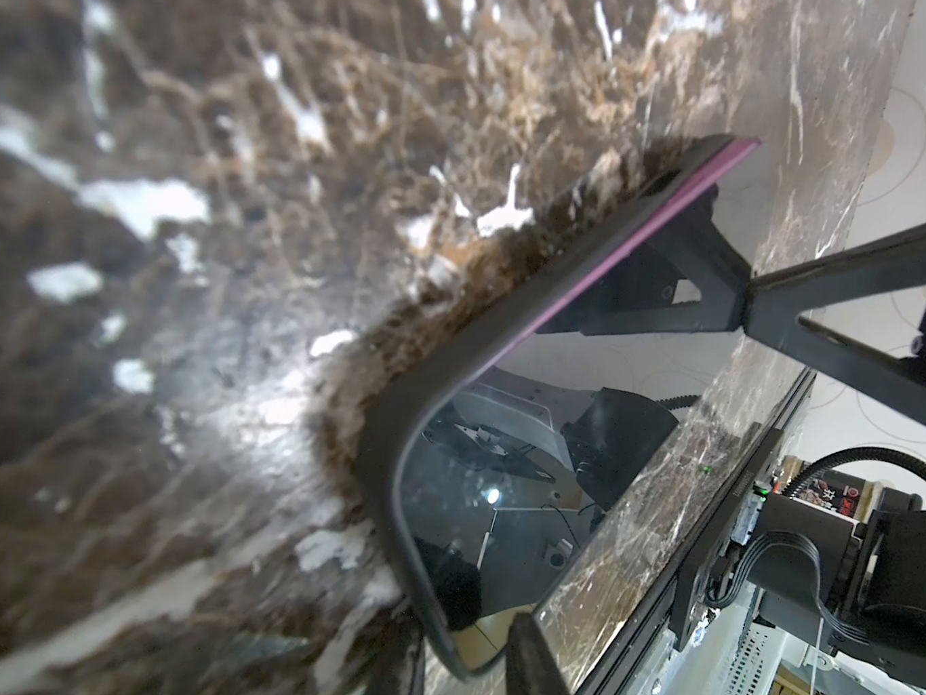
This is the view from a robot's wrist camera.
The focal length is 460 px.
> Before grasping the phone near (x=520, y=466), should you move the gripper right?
Yes
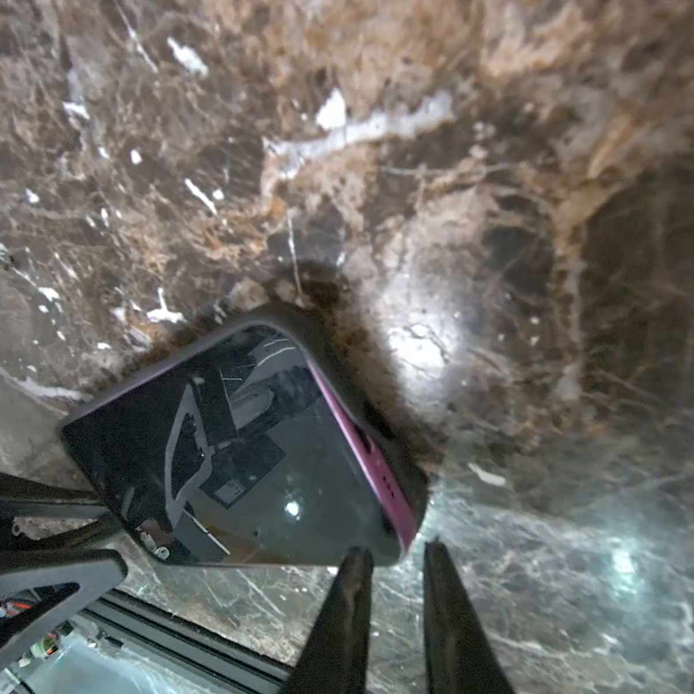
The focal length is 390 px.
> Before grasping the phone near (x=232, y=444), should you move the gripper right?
No
